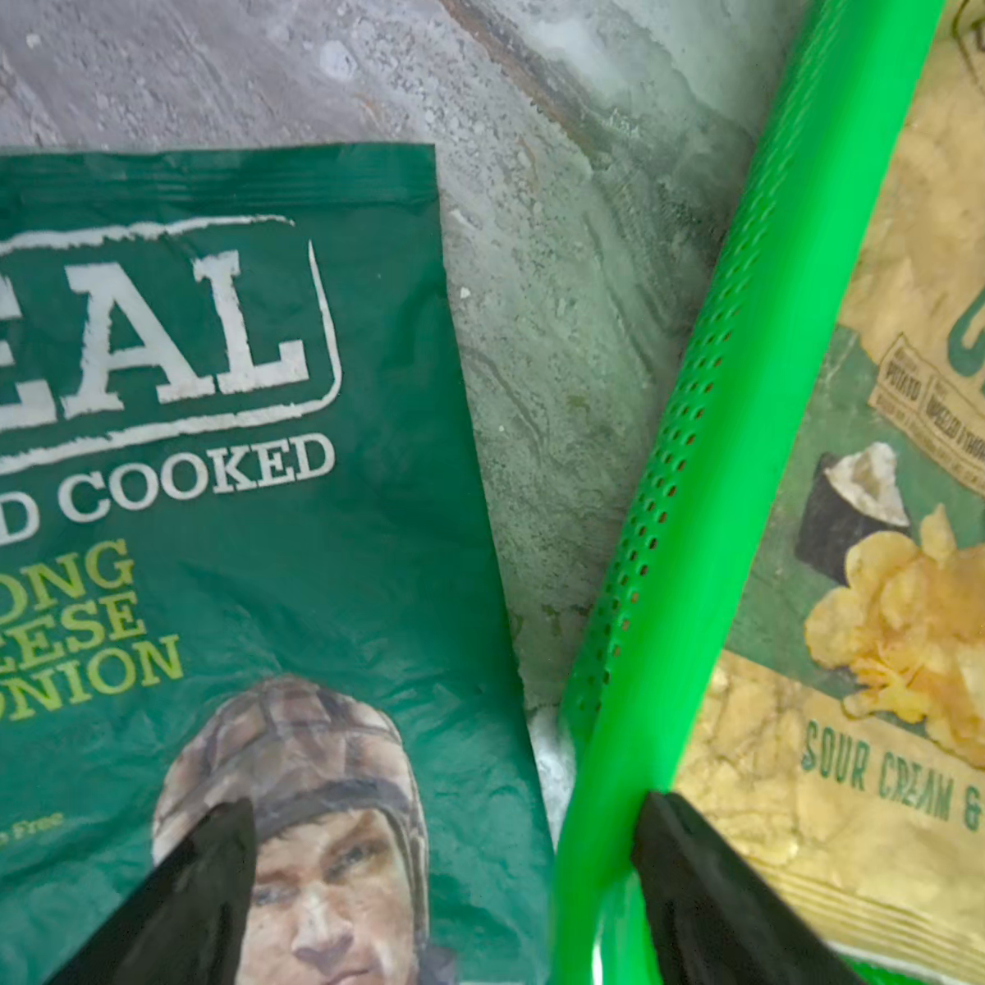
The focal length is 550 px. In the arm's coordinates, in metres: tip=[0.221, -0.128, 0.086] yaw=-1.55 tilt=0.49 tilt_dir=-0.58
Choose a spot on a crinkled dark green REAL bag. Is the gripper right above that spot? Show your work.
Crinkled dark green REAL bag: at (84, 579)
Where the gripper would land: (379, 673)
Error right in the picture: about -0.073 m
Error up in the picture: about 0.030 m
Picture right, in the arm's axes = (cos(yaw), sin(yaw)) = (cos(-1.55), sin(-1.55)) = (0.021, -1.000)
Picture up, in the arm's axes = (-sin(yaw), cos(yaw)) = (1.000, 0.021)
Move = error right * picture right + error up * picture up = -0.073 * (0.021, -1.000) + 0.030 * (1.000, 0.021) = (0.028, 0.074) m
Goal = tip + move = (0.221, -0.128) + (0.028, 0.074) = (0.249, -0.054) m
Distance to move = sqrt(0.028^2 + 0.074^2) = 0.079 m
Lined up (within 0.02 m)? 0.079 >= 0.02, so no
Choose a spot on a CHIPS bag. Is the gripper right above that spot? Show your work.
CHIPS bag: at (965, 757)
Where the gripper would land: (379, 673)
Error right in the picture: about 0.180 m
Error up in the picture: about -0.031 m
Picture right, in the arm's axes = (cos(yaw), sin(yaw)) = (cos(-1.55), sin(-1.55)) = (0.021, -1.000)
Picture up, in the arm's axes = (-sin(yaw), cos(yaw)) = (1.000, 0.021)
Move = error right * picture right + error up * picture up = 0.180 * (0.021, -1.000) + (-0.031) * (1.000, 0.021) = (-0.027, -0.181) m
Goal = tip + move = (0.221, -0.128) + (-0.027, -0.181) = (0.194, -0.309) m
Distance to move = sqrt((-0.027)^2 + (-0.181)^2) = 0.183 m
Lined up (within 0.02 m)? 0.183 >= 0.02, so no
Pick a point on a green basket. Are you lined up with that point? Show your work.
Green basket: at (703, 477)
Where the gripper would land: (379, 673)
Error right in the picture: about 0.048 m
Error up in the picture: about 0.054 m
Picture right, in the arm's axes = (cos(yaw), sin(yaw)) = (cos(-1.55), sin(-1.55)) = (0.021, -1.000)
Picture up, in the arm's axes = (-sin(yaw), cos(yaw)) = (1.000, 0.021)
Move = error right * picture right + error up * picture up = 0.048 * (0.021, -1.000) + 0.054 * (1.000, 0.021) = (0.055, -0.047) m
Goal = tip + move = (0.221, -0.128) + (0.055, -0.047) = (0.276, -0.175) m
Distance to move = sqrt(0.055^2 + (-0.047)^2) = 0.072 m
Lined up (within 0.02 m)? 0.072 >= 0.02, so no
